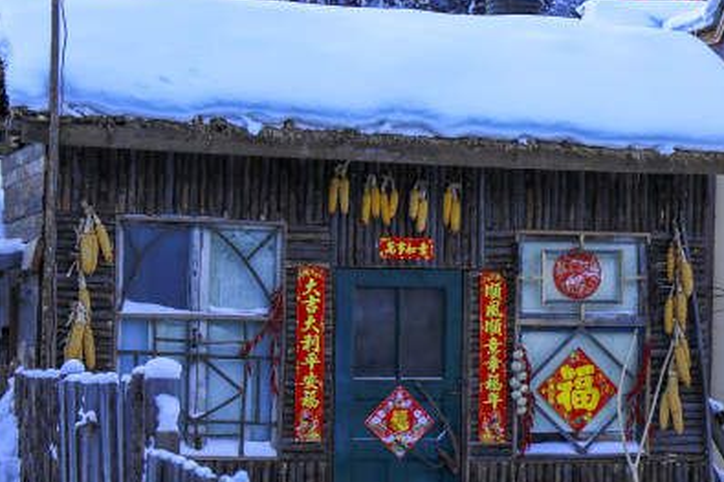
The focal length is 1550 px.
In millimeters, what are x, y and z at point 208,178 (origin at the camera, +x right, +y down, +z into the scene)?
(-1136, -463, 11657)

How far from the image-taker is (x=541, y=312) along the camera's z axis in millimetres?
12113

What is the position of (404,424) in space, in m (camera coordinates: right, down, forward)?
(0.32, 1.40, 11.92)

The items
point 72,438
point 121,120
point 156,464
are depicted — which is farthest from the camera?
point 121,120

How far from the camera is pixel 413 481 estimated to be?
39.1 ft

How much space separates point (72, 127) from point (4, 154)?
2847 millimetres

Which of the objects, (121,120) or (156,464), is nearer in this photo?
(156,464)

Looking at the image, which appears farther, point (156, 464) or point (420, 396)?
point (420, 396)

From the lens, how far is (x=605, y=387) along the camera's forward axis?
40.0ft

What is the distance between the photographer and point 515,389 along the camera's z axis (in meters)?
12.0

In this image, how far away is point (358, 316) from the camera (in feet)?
39.1

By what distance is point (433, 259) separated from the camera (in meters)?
11.9

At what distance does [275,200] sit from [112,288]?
1.36m

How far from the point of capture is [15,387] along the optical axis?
10.7 m

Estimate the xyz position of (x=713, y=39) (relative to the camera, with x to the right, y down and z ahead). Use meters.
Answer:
(4.88, -2.81, 21.26)

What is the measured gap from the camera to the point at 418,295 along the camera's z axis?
11992 millimetres

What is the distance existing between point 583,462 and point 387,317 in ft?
6.34

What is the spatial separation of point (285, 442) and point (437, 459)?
1.19 metres

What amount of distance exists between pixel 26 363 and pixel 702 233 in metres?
5.39

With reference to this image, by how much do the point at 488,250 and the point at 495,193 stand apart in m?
0.45

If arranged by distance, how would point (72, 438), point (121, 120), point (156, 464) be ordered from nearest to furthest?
1. point (156, 464)
2. point (72, 438)
3. point (121, 120)

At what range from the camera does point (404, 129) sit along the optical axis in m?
11.3
